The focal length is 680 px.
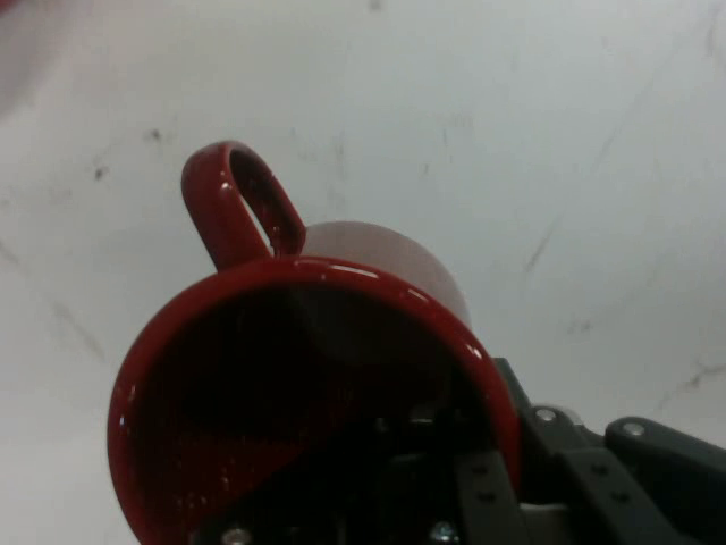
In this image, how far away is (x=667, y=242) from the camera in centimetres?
28.3

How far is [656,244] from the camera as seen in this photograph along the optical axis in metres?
0.284

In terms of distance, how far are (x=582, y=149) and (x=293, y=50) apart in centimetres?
13.7

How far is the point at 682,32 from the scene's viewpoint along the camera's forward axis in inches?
11.15

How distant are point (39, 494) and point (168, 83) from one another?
0.211m

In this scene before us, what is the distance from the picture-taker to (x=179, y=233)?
0.328 m

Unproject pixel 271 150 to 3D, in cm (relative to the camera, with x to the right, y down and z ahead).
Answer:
(-4.3, -5.6, 31.9)

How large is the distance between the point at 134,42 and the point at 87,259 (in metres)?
0.108

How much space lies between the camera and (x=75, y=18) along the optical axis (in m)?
0.343

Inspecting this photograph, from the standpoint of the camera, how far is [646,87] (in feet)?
0.937

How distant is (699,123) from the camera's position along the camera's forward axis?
281 millimetres

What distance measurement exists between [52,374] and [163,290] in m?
0.071

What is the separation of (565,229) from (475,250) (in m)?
0.038

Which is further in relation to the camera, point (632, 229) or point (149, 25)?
point (149, 25)

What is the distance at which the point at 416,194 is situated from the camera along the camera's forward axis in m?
0.305

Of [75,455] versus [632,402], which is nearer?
[632,402]

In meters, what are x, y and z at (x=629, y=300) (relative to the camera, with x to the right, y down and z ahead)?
(0.110, 0.012, 0.285)

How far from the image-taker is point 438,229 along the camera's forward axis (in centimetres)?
30.2

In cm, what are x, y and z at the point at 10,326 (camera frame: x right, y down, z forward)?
(-17.6, 2.7, 34.5)

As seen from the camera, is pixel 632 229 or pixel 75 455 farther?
pixel 75 455

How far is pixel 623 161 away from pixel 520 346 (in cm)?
8.8
